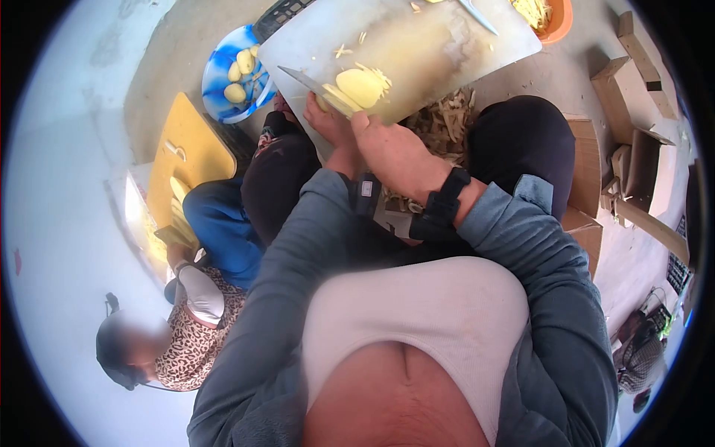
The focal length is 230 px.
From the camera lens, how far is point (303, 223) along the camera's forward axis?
0.298 metres

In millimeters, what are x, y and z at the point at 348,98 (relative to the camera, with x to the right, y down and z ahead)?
(-10, -225, 395)

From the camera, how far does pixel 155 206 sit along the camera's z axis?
0.721 m

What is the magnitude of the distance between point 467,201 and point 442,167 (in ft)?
0.158

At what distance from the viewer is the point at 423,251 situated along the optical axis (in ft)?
1.300

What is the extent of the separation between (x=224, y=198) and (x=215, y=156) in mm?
128

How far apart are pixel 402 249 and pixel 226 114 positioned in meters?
0.759

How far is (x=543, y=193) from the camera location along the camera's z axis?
0.193m

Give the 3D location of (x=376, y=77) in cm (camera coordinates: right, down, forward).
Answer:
(4.3, -26.2, 37.0)

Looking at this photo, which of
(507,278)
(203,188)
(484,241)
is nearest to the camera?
(507,278)

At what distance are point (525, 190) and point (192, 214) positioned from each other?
618 mm

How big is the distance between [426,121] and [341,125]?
32.5 cm

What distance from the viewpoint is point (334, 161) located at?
0.353 metres

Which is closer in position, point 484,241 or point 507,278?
point 507,278

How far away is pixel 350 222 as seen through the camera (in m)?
0.321

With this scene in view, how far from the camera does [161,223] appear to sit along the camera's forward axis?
726 millimetres

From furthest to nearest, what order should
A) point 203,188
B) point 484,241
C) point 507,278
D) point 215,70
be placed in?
point 215,70 → point 203,188 → point 484,241 → point 507,278

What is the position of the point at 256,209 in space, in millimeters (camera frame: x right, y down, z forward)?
(-152, -12, 334)

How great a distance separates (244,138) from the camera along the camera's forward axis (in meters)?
0.817

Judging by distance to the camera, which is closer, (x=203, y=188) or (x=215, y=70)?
(x=203, y=188)

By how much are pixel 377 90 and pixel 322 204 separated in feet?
0.803

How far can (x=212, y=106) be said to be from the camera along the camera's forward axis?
666 millimetres
